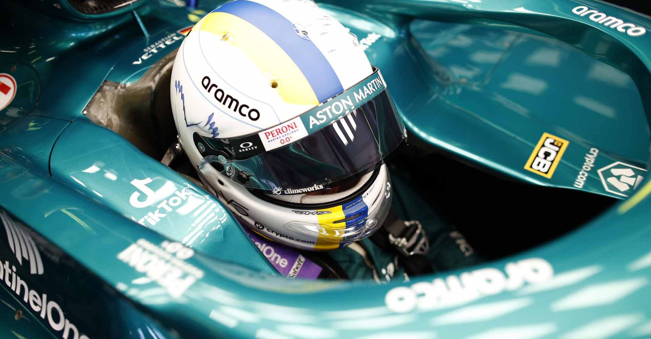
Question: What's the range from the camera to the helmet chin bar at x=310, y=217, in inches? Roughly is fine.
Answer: 29 in.

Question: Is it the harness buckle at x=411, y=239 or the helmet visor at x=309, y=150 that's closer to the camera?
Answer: The helmet visor.

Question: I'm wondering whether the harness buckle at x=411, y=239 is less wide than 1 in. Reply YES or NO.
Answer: NO.

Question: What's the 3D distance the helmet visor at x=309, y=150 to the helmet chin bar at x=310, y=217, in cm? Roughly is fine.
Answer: 10 cm.

